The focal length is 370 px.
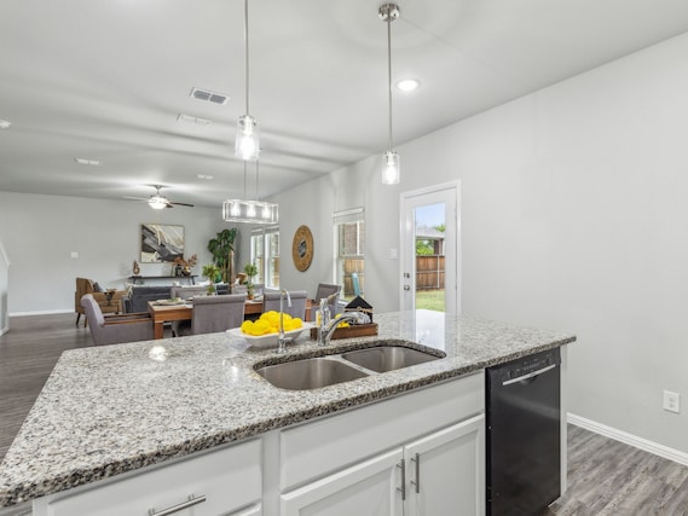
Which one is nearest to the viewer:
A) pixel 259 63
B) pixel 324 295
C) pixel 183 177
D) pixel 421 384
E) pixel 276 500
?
pixel 276 500

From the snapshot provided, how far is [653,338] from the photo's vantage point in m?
2.28

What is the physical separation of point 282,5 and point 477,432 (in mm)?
2311

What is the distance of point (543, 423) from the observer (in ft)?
5.36

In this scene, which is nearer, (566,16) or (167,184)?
(566,16)

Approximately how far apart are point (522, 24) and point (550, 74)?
0.73m

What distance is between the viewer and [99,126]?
3839 millimetres

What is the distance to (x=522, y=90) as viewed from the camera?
2.91m

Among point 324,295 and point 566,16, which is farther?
point 324,295

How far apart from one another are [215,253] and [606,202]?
8.83 m

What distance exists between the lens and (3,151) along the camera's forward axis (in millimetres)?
4802

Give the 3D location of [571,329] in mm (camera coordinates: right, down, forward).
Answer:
(1744, 546, 2734)

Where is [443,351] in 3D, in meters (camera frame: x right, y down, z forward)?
(0.43, 0.40, 1.58)

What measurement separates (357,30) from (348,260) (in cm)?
354

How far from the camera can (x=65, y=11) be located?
2.10 metres

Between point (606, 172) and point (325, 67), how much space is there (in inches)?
83.8

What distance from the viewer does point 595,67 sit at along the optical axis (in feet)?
8.38

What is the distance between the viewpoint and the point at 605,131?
99.1 inches

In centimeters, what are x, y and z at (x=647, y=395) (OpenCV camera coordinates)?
(198, 90, 230)

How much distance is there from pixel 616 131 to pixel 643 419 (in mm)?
1948

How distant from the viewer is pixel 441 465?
1308mm

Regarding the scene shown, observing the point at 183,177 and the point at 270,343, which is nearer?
the point at 270,343

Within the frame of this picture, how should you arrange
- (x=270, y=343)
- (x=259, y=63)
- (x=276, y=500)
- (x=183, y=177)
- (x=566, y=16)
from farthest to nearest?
1. (x=183, y=177)
2. (x=259, y=63)
3. (x=566, y=16)
4. (x=270, y=343)
5. (x=276, y=500)
